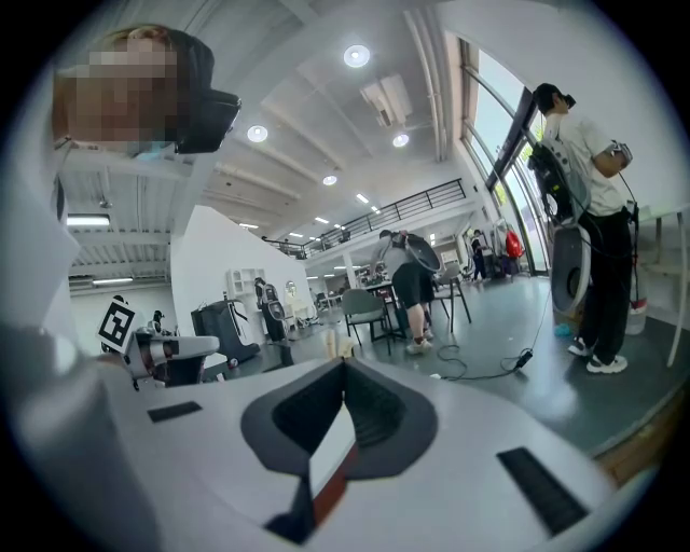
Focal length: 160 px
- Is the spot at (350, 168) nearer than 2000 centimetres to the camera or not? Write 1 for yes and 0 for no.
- 1
